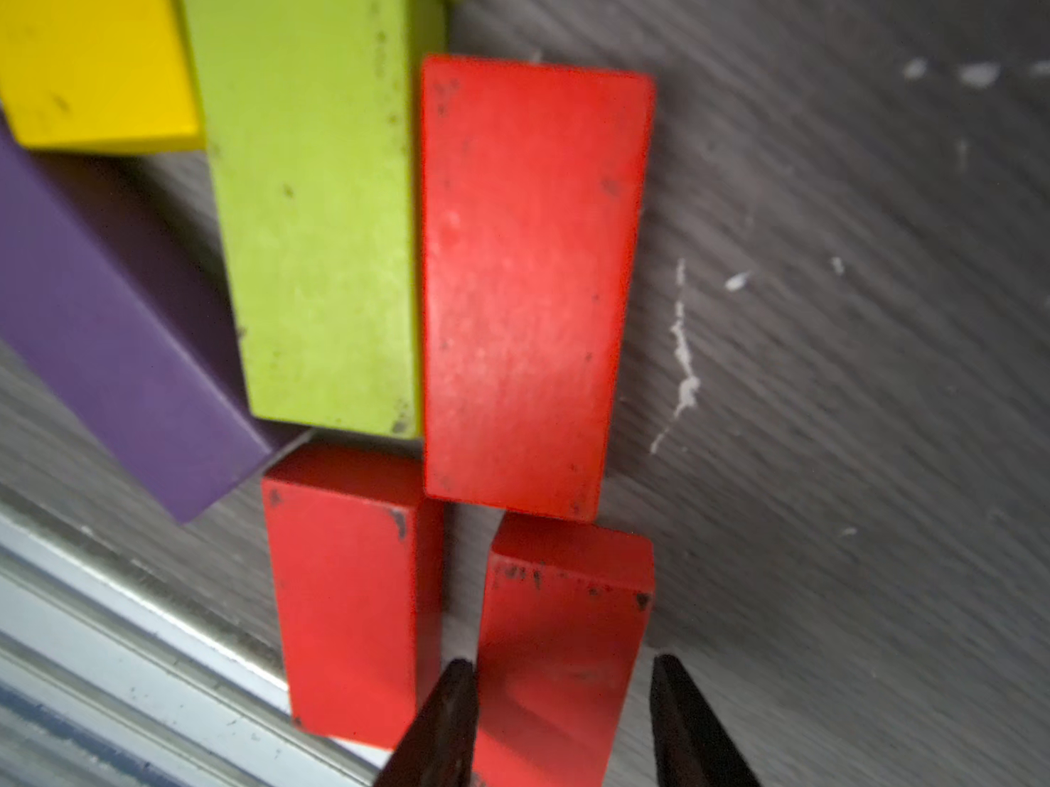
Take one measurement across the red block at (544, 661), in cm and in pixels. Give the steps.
Actual size ≈ 2.9 cm
Edges: (478, 646), (629, 681)
Size in the image = √((629 − 478)² + (681 − 646)²) = 155 px
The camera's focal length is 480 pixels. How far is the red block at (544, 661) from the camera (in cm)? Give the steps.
Distance from the camera = focal length × actual size / size in the image = 480 × 2.9 / 155 = 9.0 cm
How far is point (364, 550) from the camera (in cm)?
8.4
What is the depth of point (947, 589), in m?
0.09
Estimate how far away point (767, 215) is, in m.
0.07
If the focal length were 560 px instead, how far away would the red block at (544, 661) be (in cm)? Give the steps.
Distance from the camera = focal length × actual size / size in the image = 560 × 2.9 / 155 = 10.5 cm
